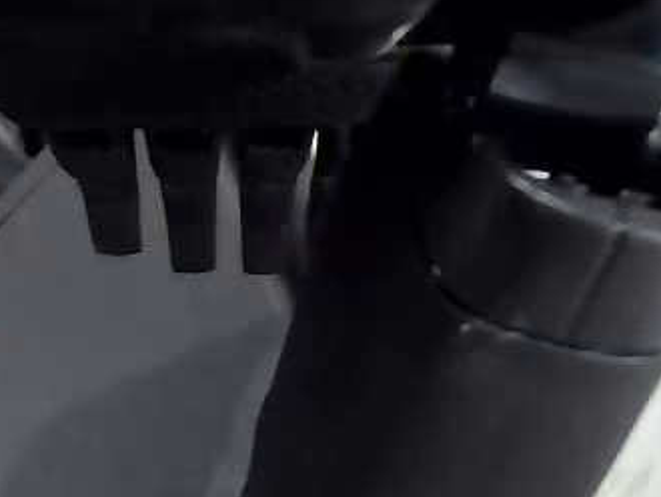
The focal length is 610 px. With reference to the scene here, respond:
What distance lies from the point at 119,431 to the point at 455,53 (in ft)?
0.804

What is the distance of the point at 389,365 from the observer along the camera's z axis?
0.061 metres

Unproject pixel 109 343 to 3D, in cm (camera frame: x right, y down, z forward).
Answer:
(-10.4, 4.4, 27.1)

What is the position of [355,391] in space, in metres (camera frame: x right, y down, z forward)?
(0.003, 0.015, 0.065)

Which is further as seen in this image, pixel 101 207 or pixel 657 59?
pixel 101 207

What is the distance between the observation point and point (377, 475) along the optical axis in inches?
2.57

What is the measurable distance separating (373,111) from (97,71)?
0.028 metres

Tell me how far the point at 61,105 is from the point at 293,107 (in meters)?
0.025

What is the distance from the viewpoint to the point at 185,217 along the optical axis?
0.451ft

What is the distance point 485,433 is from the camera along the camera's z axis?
0.060 m

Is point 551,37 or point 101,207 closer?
point 551,37

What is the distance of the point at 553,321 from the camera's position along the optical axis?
0.054 metres

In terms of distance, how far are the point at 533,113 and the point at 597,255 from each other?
13mm

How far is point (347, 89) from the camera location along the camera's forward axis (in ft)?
0.215

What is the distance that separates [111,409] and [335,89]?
0.778 feet

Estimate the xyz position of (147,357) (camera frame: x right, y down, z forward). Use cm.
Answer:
(-8.1, 4.8, 25.7)

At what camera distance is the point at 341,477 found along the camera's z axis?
0.068m

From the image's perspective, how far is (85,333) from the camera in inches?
11.09

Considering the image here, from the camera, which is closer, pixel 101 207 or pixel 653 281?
pixel 653 281

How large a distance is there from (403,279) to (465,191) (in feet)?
0.033

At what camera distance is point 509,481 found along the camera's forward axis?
6.2cm
